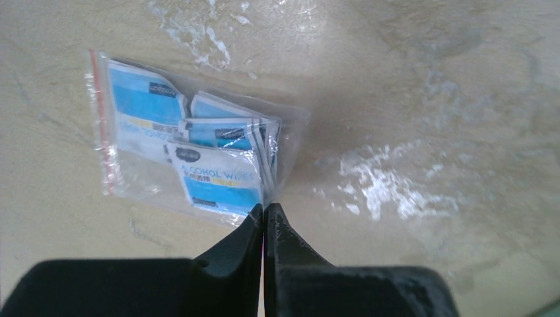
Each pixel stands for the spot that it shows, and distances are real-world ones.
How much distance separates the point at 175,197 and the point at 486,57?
0.18m

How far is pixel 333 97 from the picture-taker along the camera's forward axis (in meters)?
0.13

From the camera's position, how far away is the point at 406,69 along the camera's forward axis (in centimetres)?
12.2

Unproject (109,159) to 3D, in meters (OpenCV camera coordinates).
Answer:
(-0.110, -0.001, 0.178)

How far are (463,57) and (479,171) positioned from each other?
0.06m

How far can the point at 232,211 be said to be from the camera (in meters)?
0.17

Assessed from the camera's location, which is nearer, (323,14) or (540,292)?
(323,14)

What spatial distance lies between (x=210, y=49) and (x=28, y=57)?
0.358ft

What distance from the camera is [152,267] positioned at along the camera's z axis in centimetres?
3.3

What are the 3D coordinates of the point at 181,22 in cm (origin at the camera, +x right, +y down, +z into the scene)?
(-4.8, -6.5, 13.2)

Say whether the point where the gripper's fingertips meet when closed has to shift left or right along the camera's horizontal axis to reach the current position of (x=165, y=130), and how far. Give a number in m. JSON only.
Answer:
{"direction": "left", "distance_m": 0.058}

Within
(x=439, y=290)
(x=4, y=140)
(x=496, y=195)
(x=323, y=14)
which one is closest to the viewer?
(x=439, y=290)

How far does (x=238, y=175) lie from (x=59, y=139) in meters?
0.12

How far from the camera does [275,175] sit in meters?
0.16

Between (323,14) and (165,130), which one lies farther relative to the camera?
(165,130)

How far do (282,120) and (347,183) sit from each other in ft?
0.16

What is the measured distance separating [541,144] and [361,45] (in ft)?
0.30

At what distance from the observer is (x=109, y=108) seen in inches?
6.34

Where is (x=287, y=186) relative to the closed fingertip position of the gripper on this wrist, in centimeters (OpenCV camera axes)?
(1.0, -1.1, 1.3)

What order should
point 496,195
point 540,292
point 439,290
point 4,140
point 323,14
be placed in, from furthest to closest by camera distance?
point 4,140
point 540,292
point 496,195
point 323,14
point 439,290

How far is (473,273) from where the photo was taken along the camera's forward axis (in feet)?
0.54

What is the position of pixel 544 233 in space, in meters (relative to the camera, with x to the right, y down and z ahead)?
(0.134, 0.037, 0.144)

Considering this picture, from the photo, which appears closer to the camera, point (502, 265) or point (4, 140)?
point (502, 265)

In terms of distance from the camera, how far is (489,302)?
0.17 metres

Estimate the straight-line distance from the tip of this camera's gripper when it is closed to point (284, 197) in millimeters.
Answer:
19

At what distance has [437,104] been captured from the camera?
0.13 metres

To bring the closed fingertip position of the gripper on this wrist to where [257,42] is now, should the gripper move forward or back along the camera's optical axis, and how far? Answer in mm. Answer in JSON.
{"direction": "back", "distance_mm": 19}
